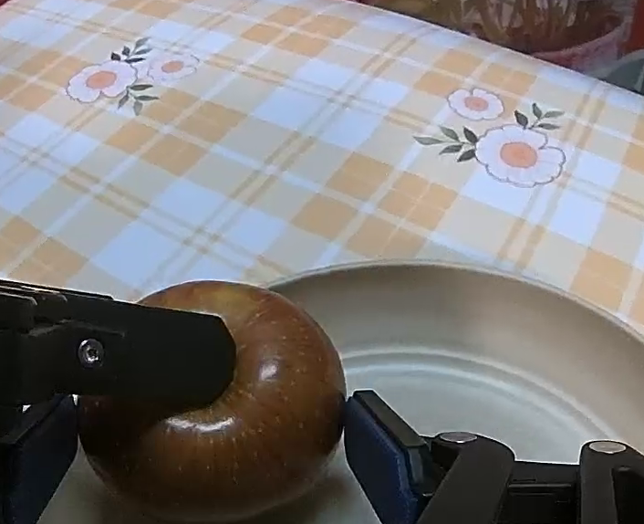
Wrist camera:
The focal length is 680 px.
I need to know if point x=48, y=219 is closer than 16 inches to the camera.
yep
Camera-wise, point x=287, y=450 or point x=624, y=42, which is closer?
point x=287, y=450
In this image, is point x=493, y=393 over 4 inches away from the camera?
yep
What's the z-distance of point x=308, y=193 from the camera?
10.7 inches
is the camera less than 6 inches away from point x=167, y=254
nope
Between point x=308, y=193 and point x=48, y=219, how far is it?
4.3 inches
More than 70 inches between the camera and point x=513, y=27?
nope
